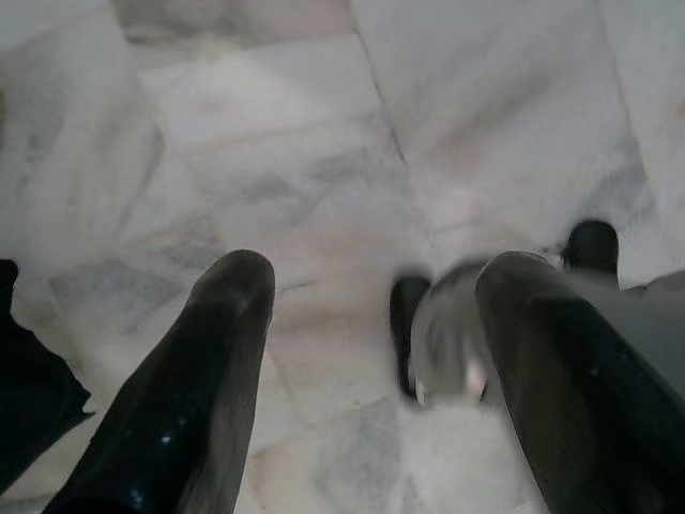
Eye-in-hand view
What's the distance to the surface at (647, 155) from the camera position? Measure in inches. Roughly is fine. Approx. 23 in.
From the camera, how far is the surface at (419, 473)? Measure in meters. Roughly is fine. Approx. 0.63 m.
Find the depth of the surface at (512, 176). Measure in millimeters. Approx. 597 mm.
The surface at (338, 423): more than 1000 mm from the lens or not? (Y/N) N.
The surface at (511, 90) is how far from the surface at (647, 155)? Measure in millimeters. Approx. 210 mm.
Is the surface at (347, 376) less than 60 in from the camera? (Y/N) Y.
